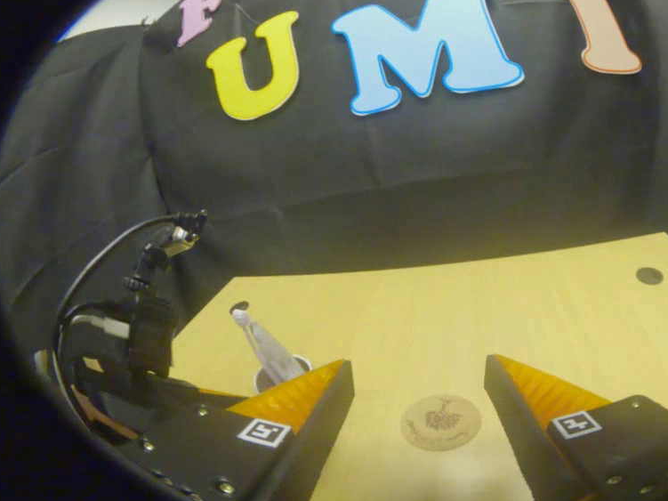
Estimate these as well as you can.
the surface at x=591, y=160 vs the coaster @ x=440, y=422 depth delta - 10.6 cm.
distance from camera to the cup @ x=261, y=378 - 28.7 cm.
nearer item, the surface at x=551, y=167 vs the surface at x=396, y=149 - The surface at x=551, y=167.
more distant: the surface at x=309, y=76 or the surface at x=580, y=164 - The surface at x=309, y=76.
the surface at x=532, y=201 depth (from camera) - 45.9 cm.
depth reading for the surface at x=317, y=117 - 58.8 cm.
the coaster @ x=440, y=422 / the cup @ x=261, y=378 distance - 20.3 cm.
